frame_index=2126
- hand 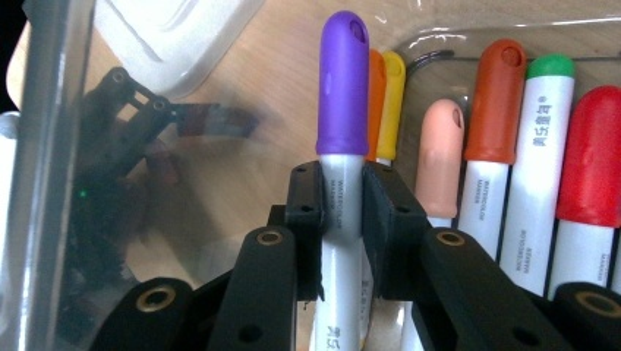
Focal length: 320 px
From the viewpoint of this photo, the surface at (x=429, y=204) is 13 cm away.
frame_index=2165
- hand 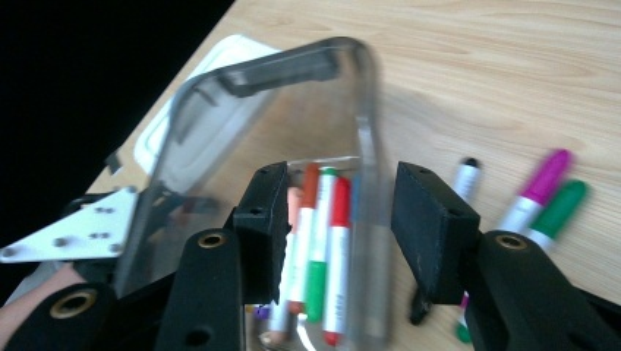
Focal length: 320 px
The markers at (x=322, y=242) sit 27 cm from the camera.
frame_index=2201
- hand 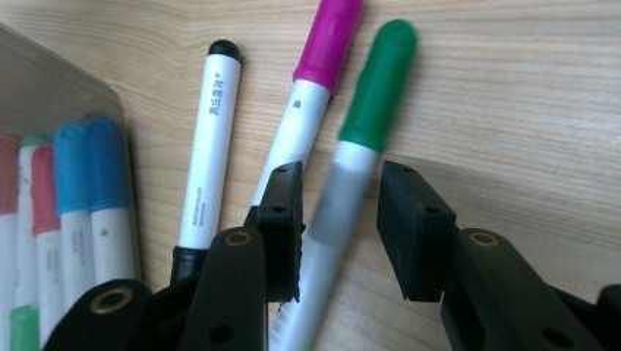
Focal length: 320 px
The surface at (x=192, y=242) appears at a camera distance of 13 cm.
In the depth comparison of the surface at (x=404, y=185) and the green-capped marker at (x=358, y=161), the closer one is the surface at (x=404, y=185).
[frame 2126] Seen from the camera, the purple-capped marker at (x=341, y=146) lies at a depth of 10 cm.
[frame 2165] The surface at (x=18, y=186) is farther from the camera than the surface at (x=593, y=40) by 43 cm.
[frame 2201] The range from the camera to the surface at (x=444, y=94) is 11 cm.
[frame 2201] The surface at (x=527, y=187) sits 10 cm from the camera.
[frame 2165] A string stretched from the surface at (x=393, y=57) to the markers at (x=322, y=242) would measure 21 cm.
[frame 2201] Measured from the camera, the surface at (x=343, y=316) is 11 cm away.
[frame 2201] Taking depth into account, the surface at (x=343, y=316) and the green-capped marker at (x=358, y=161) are 6 cm apart.
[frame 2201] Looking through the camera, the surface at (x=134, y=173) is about 16 cm away.
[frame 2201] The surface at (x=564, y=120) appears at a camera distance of 10 cm.
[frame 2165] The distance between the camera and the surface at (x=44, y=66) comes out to 59 cm.
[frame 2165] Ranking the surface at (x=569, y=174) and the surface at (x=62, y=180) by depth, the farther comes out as the surface at (x=62, y=180).
